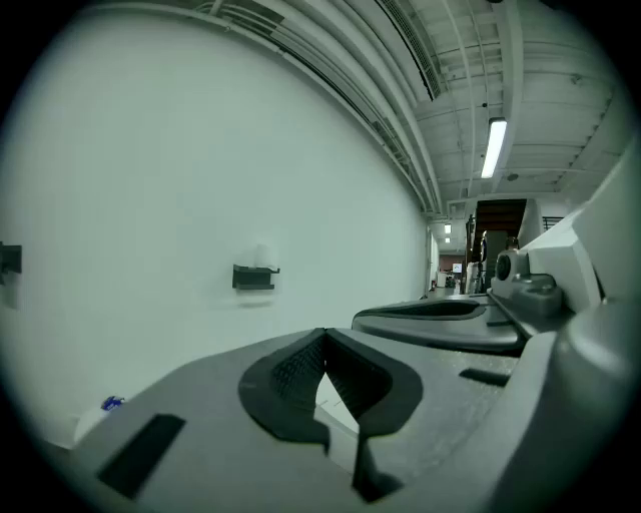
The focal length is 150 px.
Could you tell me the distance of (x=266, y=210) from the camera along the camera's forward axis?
679 millimetres

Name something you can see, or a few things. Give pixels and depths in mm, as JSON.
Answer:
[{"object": "holder", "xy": [252, 277], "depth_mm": 616}, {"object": "roll", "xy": [263, 252], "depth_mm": 579}, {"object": "point", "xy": [326, 332], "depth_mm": 98}]

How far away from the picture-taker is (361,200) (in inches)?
50.28

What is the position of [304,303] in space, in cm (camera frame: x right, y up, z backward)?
(-9.5, -27.1, -84.2)

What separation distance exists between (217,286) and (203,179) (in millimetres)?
429

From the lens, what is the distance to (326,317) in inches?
38.05

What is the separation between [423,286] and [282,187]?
424.6cm

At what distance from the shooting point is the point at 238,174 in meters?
0.57

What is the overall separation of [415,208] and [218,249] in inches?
137.85

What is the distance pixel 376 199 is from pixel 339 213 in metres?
0.70

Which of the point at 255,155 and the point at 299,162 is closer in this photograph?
the point at 255,155

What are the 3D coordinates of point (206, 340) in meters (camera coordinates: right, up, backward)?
(-0.462, -0.340, -0.476)

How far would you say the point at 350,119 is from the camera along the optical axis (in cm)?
120.4

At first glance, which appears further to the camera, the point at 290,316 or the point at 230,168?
the point at 290,316

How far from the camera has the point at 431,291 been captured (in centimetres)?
433.1

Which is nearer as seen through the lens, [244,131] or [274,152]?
[244,131]

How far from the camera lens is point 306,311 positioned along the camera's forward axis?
852 millimetres

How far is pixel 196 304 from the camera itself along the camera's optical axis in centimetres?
46.6
